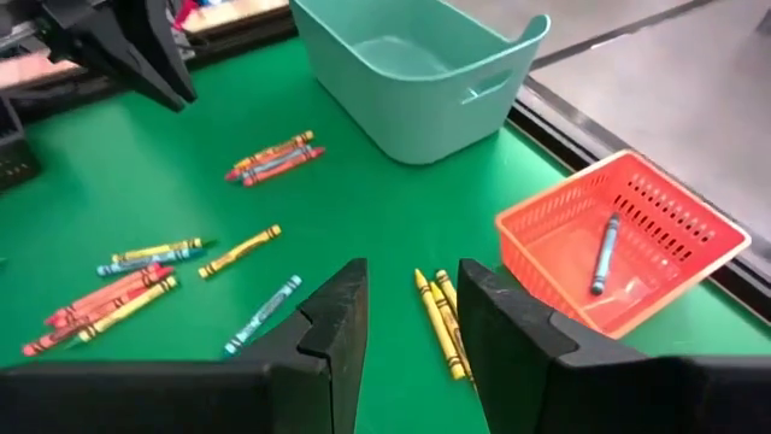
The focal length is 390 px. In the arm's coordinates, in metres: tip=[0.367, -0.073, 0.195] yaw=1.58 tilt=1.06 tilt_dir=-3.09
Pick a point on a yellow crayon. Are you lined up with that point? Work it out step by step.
Yellow crayon: at (271, 233)
Going straight down, the gripper lands at: (417, 433)
Gap right in the image ≈ -0.126 m
Gap up in the image ≈ 0.163 m
Image right, in the arm's axes = (cos(yaw), sin(yaw)) = (cos(1.58), sin(1.58)) = (-0.009, 1.000)
Image up, in the arm's axes = (-sin(yaw), cos(yaw)) = (-1.000, -0.009)
Move = gap right * image right + gap up * image up = -0.126 * (-0.009, 1.000) + 0.163 * (-1.000, -0.009) = (-0.162, -0.127) m
Target = tip + move = (0.367, -0.073) + (-0.162, -0.127) = (0.205, -0.200) m
Length of the move = sqrt((-0.162)^2 + (-0.127)^2) = 0.206 m
Lined up (within 0.02 m)? 0.206 >= 0.02, so no
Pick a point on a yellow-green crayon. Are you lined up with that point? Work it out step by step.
Yellow-green crayon: at (194, 242)
Going straight down, the gripper lands at: (417, 433)
Gap right in the image ≈ -0.194 m
Gap up in the image ≈ 0.151 m
Image right, in the arm's axes = (cos(yaw), sin(yaw)) = (cos(1.58), sin(1.58)) = (-0.009, 1.000)
Image up, in the arm's axes = (-sin(yaw), cos(yaw)) = (-1.000, -0.009)
Move = gap right * image right + gap up * image up = -0.194 * (-0.009, 1.000) + 0.151 * (-1.000, -0.009) = (-0.149, -0.195) m
Target = tip + move = (0.367, -0.073) + (-0.149, -0.195) = (0.218, -0.268) m
Length of the move = sqrt((-0.149)^2 + (-0.195)^2) = 0.245 m
Lined up (within 0.02 m)? 0.245 >= 0.02, so no
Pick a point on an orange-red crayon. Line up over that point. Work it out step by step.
Orange-red crayon: at (311, 154)
Going straight down, the gripper lands at: (417, 433)
Gap right in the image ≈ -0.101 m
Gap up in the image ≈ 0.265 m
Image right, in the arm's axes = (cos(yaw), sin(yaw)) = (cos(1.58), sin(1.58)) = (-0.009, 1.000)
Image up, in the arm's axes = (-sin(yaw), cos(yaw)) = (-1.000, -0.009)
Move = gap right * image right + gap up * image up = -0.101 * (-0.009, 1.000) + 0.265 * (-1.000, -0.009) = (-0.264, -0.103) m
Target = tip + move = (0.367, -0.073) + (-0.264, -0.103) = (0.103, -0.176) m
Length of the move = sqrt((-0.264)^2 + (-0.103)^2) = 0.283 m
Lined up before the move (within 0.02 m)? 0.283 >= 0.02, so no
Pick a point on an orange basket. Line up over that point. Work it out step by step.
Orange basket: at (678, 240)
Going straight down, the gripper lands at: (417, 433)
Gap right in the image ≈ 0.222 m
Gap up in the image ≈ 0.135 m
Image right, in the arm's axes = (cos(yaw), sin(yaw)) = (cos(1.58), sin(1.58)) = (-0.009, 1.000)
Image up, in the arm's axes = (-sin(yaw), cos(yaw)) = (-1.000, -0.009)
Move = gap right * image right + gap up * image up = 0.222 * (-0.009, 1.000) + 0.135 * (-1.000, -0.009) = (-0.137, 0.221) m
Target = tip + move = (0.367, -0.073) + (-0.137, 0.221) = (0.230, 0.148) m
Length of the move = sqrt((-0.137)^2 + 0.221^2) = 0.260 m
Lined up before the move (within 0.02 m)? 0.260 >= 0.02, so no
